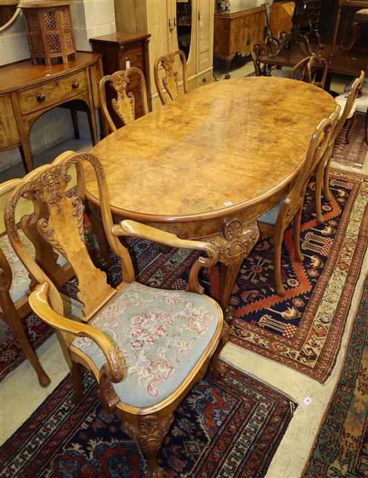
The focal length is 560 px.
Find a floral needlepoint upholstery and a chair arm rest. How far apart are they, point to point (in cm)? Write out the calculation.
Floral needlepoint upholstery: at (153, 339), depth ≈ 196.9 cm
Chair arm rest: at (163, 238), depth ≈ 207.0 cm
Gap across the image ≈ 36.2 cm
Depth gap = 207.0 - 196.9 = 10.1 cm
Total distance = sqrt(gap across the image^2 + depth gap^2) = sqrt(36.2^2 + 10.1^2) = 37.6 cm
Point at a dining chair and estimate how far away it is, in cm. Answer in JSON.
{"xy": [295, 200], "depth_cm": 256.3}
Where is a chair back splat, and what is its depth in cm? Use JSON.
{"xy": [67, 231], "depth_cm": 196.6}
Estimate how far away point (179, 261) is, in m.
3.04
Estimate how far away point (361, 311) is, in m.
2.68
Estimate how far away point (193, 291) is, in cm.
216.9
